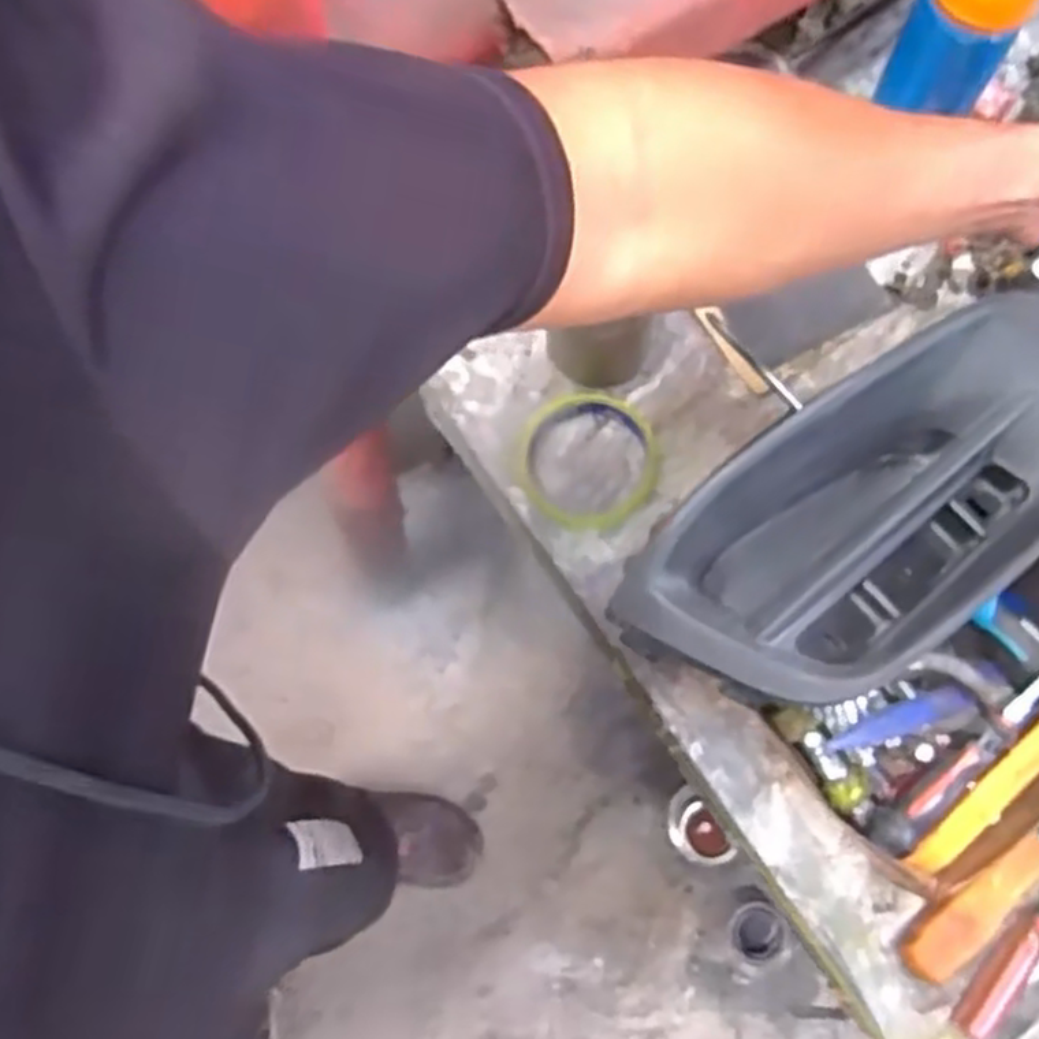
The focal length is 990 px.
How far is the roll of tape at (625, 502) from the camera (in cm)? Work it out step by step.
Endpoints: (515, 461), (660, 461)
True size ≈ 9.6 cm
Size in the image = 660 - 515 = 145 px
Depth = focal length × true size / size in the image = 990 × 9.6 / 145 = 65.5 cm
